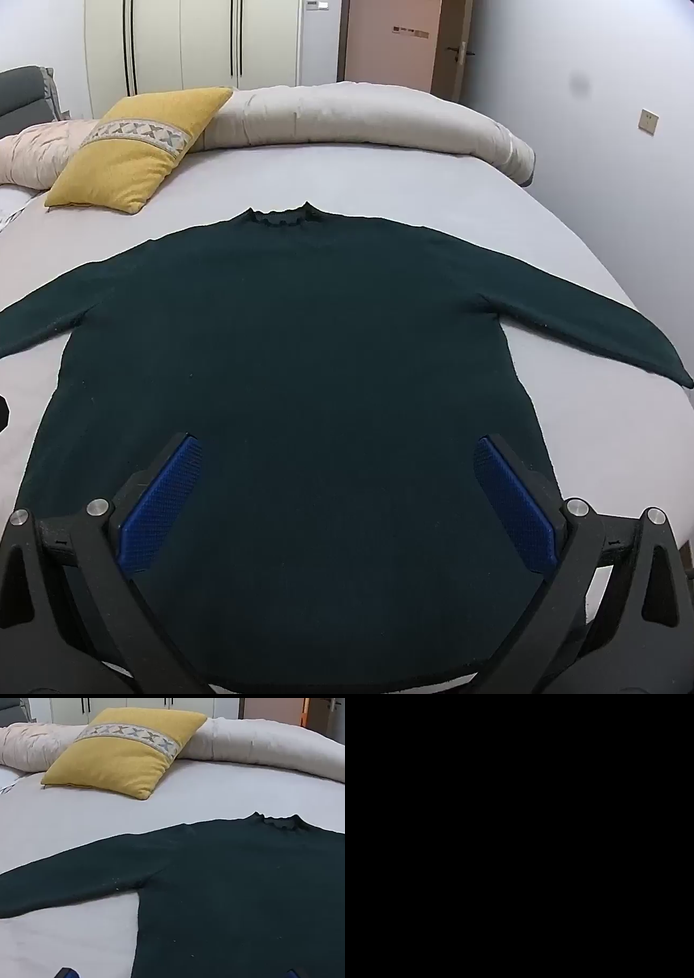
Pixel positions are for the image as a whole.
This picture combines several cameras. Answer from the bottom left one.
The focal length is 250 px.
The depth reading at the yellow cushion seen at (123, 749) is 64.2 cm.
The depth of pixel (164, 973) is 21.3 cm.
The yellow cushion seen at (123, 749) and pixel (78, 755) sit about 15.1 cm from each other.
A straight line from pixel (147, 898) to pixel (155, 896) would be 1.1 cm long.
